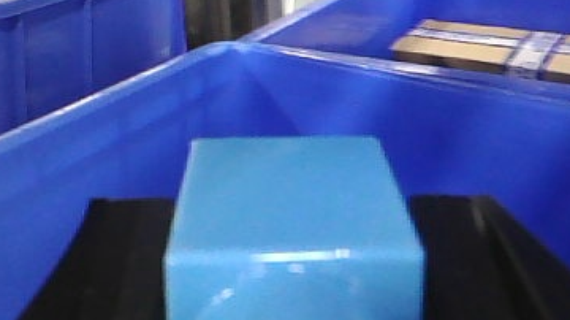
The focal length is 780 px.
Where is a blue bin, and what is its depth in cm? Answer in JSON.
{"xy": [81, 3], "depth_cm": 77.7}
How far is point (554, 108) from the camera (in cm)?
48.7
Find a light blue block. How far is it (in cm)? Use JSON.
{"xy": [295, 259], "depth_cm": 9.5}
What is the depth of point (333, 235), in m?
0.098
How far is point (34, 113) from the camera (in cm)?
74.8
